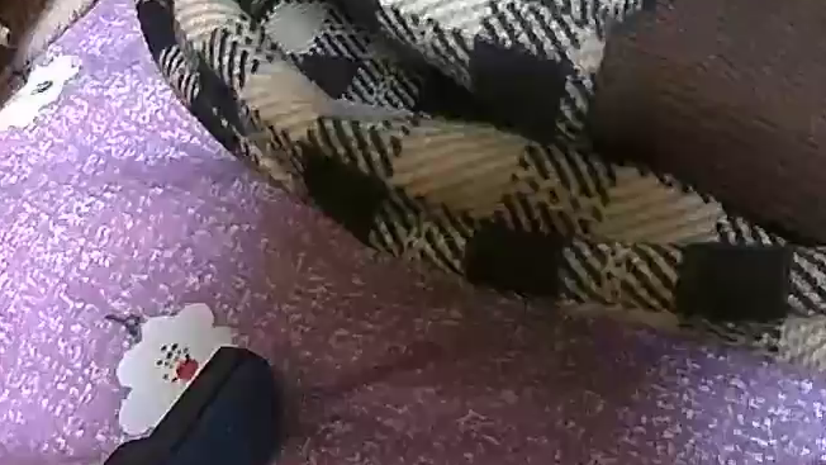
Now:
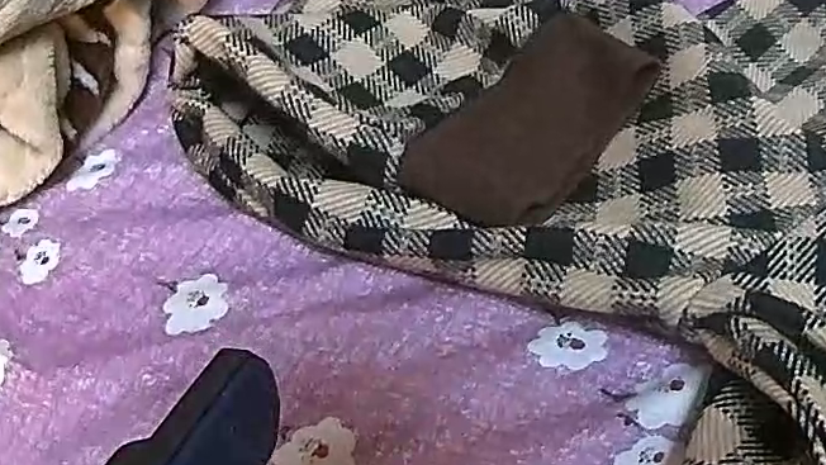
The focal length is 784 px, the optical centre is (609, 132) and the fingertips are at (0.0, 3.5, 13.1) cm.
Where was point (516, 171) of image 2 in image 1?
out of view
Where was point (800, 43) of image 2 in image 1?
out of view
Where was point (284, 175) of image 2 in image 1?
[326, 111]
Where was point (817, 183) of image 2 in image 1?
out of view
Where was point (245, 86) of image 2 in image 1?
out of view
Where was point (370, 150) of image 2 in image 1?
[525, 53]
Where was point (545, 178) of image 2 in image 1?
out of view
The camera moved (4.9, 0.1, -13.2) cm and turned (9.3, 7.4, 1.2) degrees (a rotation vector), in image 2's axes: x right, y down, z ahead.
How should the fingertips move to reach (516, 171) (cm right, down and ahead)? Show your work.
In image 1: out of view, so can't triangulate
Depth by eye: about 24.8 cm
Right of the camera = (x - centre x) * depth / focal length = (516 - 609) * 24.8 / 784 = -2.9 cm
Down from the camera = (y - centre y) * depth / focal length = (171 - 132) * 24.8 / 784 = 1.2 cm
Offset = (right, down, depth) - fingertips = (-2.9, 1.2, 24.8) - (0.0, 3.5, 13.1) = (-2.9, -2.3, 11.7) cm
Between the fingers? no
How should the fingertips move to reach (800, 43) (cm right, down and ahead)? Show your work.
In image 1: out of view, so can't triangulate
Depth by eye: about 31.1 cm
Right of the camera: about 7.8 cm
Down from the camera: about -3.6 cm
Offset = (right, down, depth) - fingertips = (7.8, -3.6, 31.1) - (0.0, 3.5, 13.1) = (7.8, -7.1, 18.0) cm
Between the fingers? no
